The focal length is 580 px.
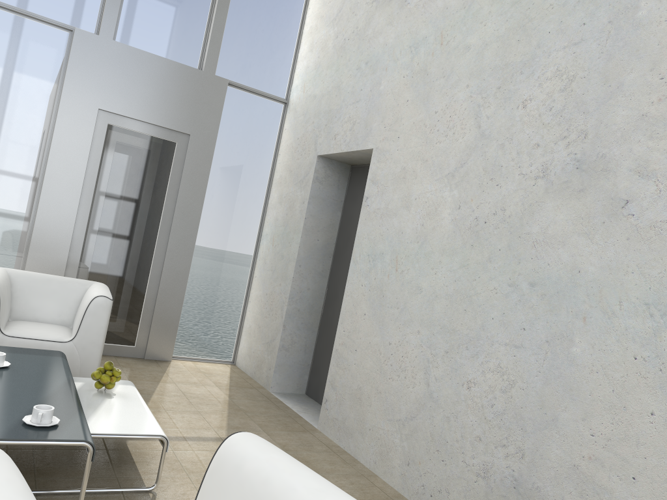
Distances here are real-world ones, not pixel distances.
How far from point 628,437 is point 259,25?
4868 mm

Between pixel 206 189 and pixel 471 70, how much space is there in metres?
2.86

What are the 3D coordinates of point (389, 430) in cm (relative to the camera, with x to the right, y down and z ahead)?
(34, 109, 351)

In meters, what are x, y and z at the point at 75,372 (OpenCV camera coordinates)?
(-1.70, 0.81, 3.81)

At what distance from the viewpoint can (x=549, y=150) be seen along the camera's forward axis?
2831 millimetres

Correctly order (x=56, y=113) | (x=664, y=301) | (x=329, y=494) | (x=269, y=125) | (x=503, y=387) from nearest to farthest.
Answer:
(x=329, y=494)
(x=664, y=301)
(x=503, y=387)
(x=56, y=113)
(x=269, y=125)

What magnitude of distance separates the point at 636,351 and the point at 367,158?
9.32 feet

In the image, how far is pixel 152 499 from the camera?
2.65m

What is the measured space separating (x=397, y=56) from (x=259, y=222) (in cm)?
232

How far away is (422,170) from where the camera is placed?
3692 mm

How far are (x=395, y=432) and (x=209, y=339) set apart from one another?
9.00 feet

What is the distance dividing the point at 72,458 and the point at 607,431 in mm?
2507

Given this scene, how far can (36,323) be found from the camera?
13.2 ft

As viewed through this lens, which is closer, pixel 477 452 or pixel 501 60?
pixel 477 452

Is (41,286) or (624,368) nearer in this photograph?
(624,368)

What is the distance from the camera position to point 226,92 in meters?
5.43

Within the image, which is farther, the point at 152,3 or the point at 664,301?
the point at 152,3

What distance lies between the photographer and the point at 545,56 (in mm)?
2965

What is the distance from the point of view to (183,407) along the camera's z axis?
4.10 m

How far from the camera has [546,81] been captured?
293 cm

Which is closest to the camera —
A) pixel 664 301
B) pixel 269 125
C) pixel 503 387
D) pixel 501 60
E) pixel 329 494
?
pixel 329 494

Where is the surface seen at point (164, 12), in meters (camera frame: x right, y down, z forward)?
(-1.53, -2.15, 5.21)

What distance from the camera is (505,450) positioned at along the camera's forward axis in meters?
2.73
